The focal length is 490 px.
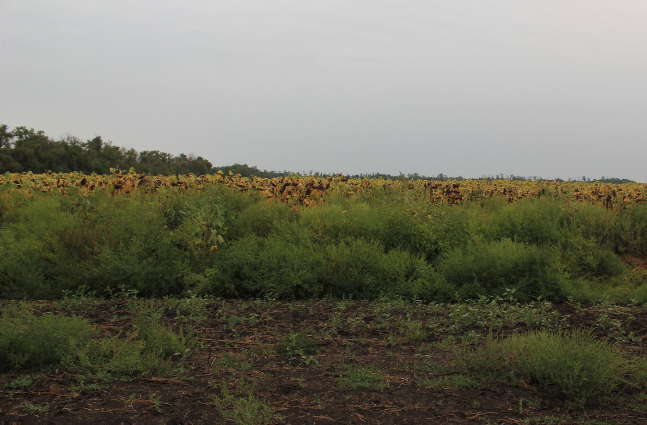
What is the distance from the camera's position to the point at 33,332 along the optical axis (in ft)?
14.8

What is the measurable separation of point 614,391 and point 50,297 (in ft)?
25.2

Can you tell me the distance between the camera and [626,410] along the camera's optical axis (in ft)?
11.9

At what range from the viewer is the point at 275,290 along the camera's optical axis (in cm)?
748

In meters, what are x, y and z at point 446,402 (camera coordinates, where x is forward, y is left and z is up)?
(3.74, -0.93, -1.44)

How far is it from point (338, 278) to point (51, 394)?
455 cm

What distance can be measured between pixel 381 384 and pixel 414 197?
22.3ft

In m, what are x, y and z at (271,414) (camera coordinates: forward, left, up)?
(3.47, 0.37, -1.42)

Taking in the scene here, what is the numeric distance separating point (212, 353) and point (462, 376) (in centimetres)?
236

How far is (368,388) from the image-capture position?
3961mm

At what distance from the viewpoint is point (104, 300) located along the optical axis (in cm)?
714

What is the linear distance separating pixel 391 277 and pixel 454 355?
10.4 ft

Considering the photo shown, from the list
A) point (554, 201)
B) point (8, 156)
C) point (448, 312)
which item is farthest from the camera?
point (8, 156)

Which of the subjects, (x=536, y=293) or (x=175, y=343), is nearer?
(x=175, y=343)

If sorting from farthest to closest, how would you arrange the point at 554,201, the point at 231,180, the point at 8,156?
the point at 8,156 > the point at 231,180 > the point at 554,201

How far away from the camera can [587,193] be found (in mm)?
13312

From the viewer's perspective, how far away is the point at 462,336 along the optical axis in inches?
206

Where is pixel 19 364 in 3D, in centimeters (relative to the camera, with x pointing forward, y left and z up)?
(434, 267, -133)

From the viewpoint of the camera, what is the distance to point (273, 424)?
3.38 meters

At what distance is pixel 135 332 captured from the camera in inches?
195

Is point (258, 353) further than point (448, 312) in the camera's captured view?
No

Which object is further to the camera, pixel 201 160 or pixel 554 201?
pixel 201 160

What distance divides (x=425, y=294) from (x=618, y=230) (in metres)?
5.52
